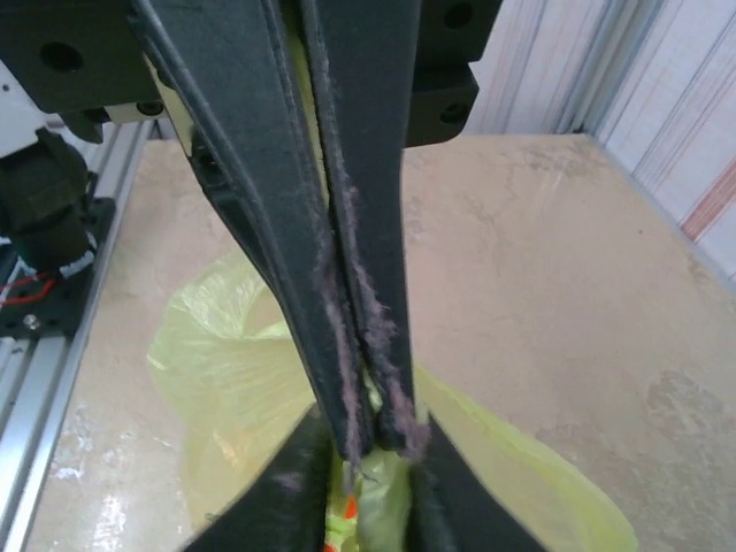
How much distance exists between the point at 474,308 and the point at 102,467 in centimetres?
36.6

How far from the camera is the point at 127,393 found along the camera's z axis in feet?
1.276

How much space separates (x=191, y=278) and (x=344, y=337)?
0.450 metres

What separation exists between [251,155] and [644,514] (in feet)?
1.410

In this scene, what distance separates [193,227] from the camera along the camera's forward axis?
21.17 inches

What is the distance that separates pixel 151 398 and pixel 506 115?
0.720m

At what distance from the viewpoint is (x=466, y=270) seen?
524mm

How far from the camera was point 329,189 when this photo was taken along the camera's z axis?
6.5 centimetres

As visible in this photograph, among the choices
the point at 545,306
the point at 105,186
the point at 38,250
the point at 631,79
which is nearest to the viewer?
the point at 38,250

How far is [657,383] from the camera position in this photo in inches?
17.31

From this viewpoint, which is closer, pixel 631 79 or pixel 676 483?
pixel 676 483

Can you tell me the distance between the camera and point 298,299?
0.220 ft

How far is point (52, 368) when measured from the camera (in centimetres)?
40.0

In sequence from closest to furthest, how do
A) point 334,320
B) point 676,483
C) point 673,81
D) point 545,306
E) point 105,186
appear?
point 334,320
point 676,483
point 545,306
point 105,186
point 673,81

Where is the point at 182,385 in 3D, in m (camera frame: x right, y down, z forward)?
(-0.160, 0.098, 0.394)

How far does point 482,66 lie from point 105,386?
0.694 meters

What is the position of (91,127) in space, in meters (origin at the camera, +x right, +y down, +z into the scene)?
(-0.066, -0.035, 0.108)

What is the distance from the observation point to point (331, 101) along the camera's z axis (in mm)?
60

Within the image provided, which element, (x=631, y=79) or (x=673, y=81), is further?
(x=631, y=79)

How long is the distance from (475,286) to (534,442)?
179 millimetres

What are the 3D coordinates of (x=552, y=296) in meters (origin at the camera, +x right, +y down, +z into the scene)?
(0.211, 0.026, 0.508)

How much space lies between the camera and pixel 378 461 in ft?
0.249
